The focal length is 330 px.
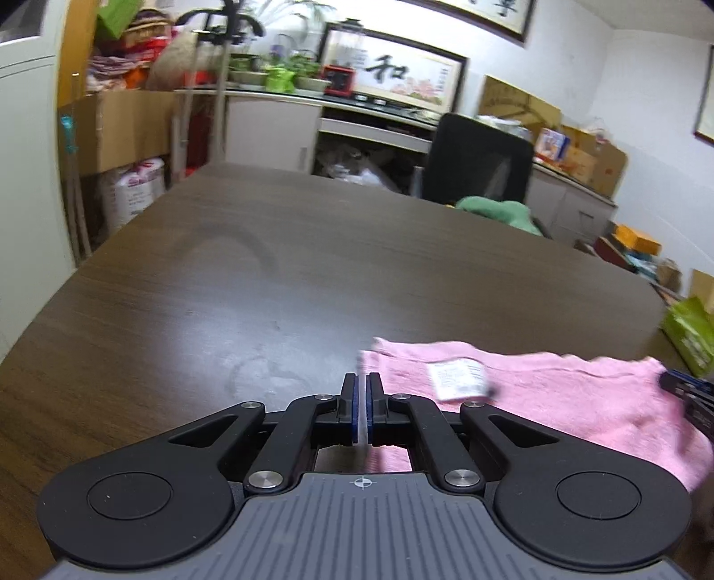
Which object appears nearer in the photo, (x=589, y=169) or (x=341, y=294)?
(x=341, y=294)

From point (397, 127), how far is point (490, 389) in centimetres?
153.6

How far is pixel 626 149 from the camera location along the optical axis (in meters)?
1.398

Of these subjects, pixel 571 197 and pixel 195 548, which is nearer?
pixel 195 548

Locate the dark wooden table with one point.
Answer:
(268, 276)

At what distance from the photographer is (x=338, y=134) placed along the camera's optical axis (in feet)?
4.749

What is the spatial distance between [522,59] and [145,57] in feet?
7.560

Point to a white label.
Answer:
[460,379]

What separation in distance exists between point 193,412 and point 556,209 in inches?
74.52

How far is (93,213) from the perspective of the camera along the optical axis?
117.9 cm

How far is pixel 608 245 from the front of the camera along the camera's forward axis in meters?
1.184

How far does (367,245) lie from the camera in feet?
1.182

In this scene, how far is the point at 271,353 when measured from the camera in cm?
21.0

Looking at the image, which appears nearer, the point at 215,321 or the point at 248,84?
the point at 215,321

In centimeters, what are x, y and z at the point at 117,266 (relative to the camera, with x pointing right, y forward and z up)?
(-22.1, 23.4, 3.3)

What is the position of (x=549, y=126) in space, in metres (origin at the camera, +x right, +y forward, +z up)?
(1.247, 1.780, 1.201)

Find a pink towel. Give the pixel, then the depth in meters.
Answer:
[558,402], 0.205 meters

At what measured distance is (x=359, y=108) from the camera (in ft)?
4.284

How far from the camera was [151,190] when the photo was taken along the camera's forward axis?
49.02 inches

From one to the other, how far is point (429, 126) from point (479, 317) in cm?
137.6
